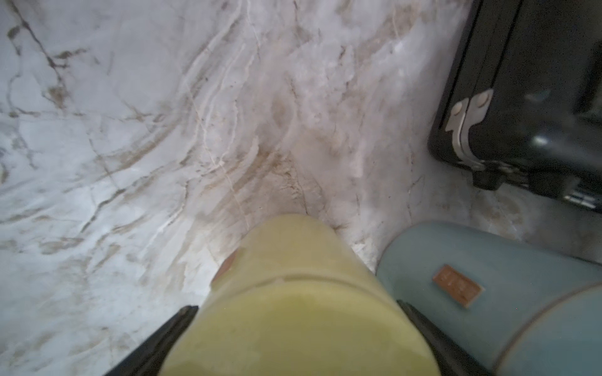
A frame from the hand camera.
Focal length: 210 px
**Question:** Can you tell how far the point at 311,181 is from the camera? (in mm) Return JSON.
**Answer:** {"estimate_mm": 137}

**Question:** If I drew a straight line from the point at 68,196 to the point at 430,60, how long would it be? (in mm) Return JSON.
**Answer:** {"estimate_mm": 239}

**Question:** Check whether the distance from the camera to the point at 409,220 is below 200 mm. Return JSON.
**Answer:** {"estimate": true}

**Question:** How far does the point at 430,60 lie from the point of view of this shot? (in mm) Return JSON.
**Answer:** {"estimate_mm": 132}

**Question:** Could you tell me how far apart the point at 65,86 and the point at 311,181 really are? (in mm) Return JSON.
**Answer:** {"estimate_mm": 155}

